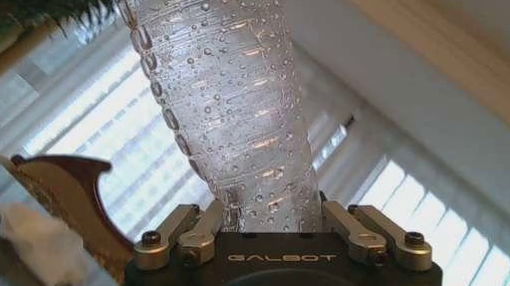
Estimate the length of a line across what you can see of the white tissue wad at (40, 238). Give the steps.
Actual size ≈ 6.3 cm
Endpoints: (20, 257), (60, 220)
Size in the image = √((60 − 20)² + (257 − 220)²) = 54 px
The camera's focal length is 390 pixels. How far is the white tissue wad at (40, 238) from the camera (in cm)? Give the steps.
Distance = focal length × actual size ÷ size in the image = 390 × 6.3 ÷ 54 = 45.5 cm
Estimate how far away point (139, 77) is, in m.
2.66
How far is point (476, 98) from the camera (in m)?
1.86
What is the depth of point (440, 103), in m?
2.06
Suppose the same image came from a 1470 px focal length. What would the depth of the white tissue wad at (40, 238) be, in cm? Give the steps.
Distance = focal length × actual size ÷ size in the image = 1470 × 6.3 ÷ 54 = 171.5 cm
